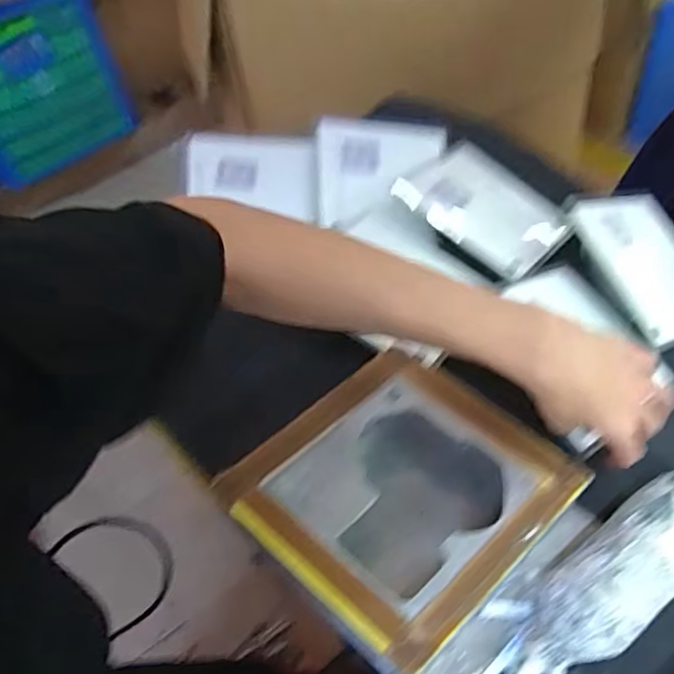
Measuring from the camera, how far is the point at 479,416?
0.465 metres

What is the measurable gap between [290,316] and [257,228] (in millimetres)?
55

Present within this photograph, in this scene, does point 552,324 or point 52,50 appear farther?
point 52,50

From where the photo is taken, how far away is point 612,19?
191.8 cm

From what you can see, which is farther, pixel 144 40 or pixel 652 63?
pixel 144 40

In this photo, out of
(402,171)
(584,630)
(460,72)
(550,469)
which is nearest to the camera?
(584,630)

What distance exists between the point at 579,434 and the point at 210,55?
77.3 cm

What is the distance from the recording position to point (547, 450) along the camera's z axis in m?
0.426

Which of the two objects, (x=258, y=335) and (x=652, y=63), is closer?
(x=258, y=335)

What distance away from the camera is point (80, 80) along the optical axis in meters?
1.967

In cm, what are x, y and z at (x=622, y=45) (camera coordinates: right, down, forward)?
(89.9, -87.5, 188.9)

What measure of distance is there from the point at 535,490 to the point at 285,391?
0.289m

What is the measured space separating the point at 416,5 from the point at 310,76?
0.182 meters

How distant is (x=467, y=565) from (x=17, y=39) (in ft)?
5.959

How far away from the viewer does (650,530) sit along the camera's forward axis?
35.6 centimetres

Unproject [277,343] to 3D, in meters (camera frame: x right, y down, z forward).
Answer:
(-0.051, 0.013, 0.614)

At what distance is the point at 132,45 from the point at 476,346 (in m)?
2.153

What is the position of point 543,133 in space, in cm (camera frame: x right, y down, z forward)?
(35.3, -32.6, 101.4)

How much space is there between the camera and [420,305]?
1.274 ft

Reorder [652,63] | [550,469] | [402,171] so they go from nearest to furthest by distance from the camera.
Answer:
[550,469] < [402,171] < [652,63]

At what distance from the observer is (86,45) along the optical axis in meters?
1.885

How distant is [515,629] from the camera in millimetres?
388

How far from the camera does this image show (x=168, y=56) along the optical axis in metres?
2.246
